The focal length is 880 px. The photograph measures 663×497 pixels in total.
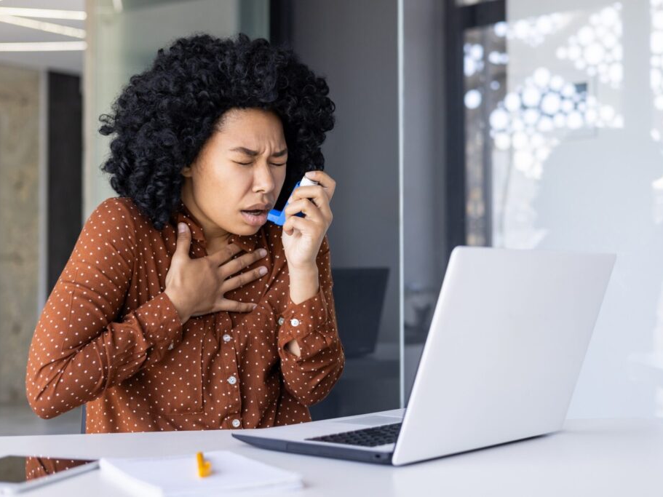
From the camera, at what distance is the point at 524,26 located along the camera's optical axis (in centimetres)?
290

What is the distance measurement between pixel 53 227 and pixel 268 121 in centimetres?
587

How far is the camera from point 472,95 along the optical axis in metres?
3.01

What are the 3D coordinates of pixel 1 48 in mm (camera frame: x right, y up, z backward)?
(-2128, 1289, -5644)

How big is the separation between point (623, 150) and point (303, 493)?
207 centimetres

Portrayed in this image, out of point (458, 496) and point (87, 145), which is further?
point (87, 145)

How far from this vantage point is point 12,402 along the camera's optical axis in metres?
6.89

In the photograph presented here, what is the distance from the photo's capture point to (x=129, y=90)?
1.72 m

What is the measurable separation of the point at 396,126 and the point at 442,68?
0.83 feet

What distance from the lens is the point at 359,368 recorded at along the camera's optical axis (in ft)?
10.5

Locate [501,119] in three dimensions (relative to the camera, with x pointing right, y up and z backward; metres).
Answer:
(0.57, 0.43, -2.95)

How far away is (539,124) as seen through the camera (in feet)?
9.38

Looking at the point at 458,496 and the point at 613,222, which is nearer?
the point at 458,496

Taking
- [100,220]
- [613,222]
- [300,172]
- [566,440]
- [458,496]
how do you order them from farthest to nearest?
1. [613,222]
2. [300,172]
3. [100,220]
4. [566,440]
5. [458,496]

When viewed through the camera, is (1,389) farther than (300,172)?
Yes

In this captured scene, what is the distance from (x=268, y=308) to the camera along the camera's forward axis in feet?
5.43

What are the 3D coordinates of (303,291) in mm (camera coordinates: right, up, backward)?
(-50, -75, -1536)

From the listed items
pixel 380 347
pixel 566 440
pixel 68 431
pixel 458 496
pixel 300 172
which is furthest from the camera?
pixel 68 431

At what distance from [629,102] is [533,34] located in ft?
1.41

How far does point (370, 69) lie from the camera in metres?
3.19

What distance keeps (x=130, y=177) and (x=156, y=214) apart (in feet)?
0.34

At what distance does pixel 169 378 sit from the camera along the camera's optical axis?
1.54 m

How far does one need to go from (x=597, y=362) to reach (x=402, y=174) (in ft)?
2.97
